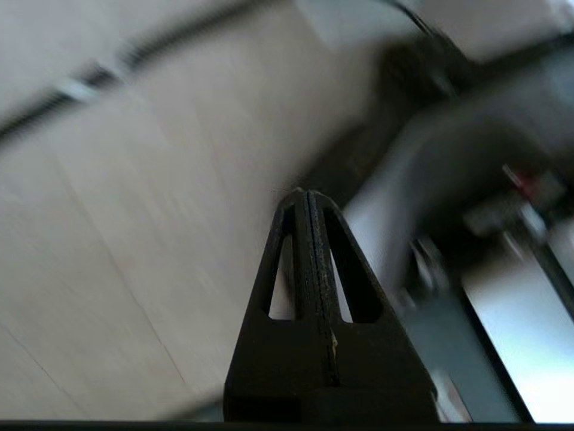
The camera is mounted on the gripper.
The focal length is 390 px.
the depth at the spot at pixel (93, 72) in centimeters?
roughly 47.2 cm
Are the camera and the spot at pixel (152, 57) separated by more than 100 cm? Write 1 for yes and 0 for no.
0
Compute the depth of the spot at pixel (390, 50) in camera coordinates. Report lengths in centimeters.
roughly 58.4 cm
Of the spot at pixel (258, 137) and the spot at pixel (156, 387), is the latter farther from the camera? Write 1 for yes and 0 for no.
1
Which has the lower depth value, the spot at pixel (171, 268) or the spot at pixel (219, 364)?
the spot at pixel (171, 268)
